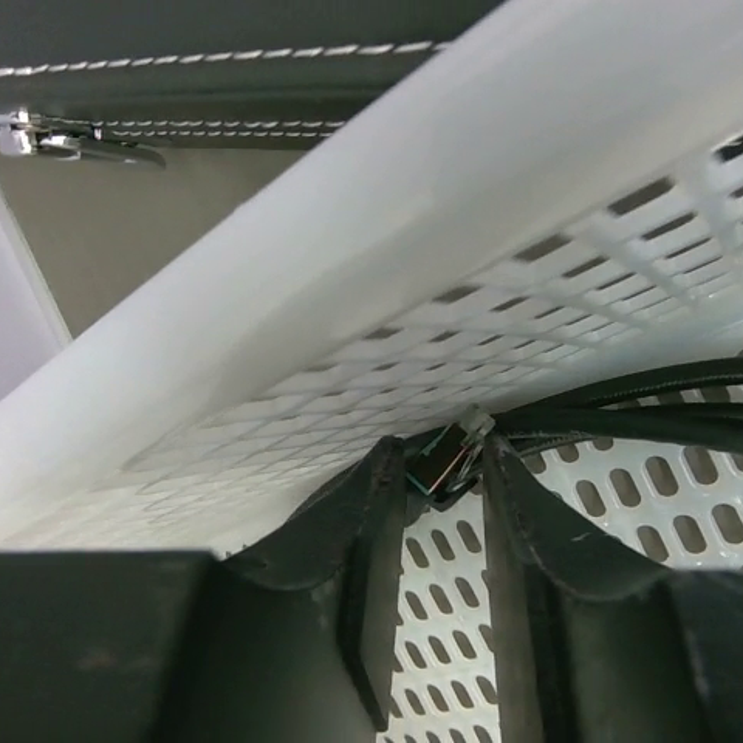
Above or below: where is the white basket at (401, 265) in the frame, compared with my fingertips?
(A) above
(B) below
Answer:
(A)
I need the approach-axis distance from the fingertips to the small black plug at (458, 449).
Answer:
0.6 centimetres.
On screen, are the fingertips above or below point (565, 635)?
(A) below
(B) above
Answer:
(B)
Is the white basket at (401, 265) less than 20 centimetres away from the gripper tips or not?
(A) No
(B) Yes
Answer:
(B)
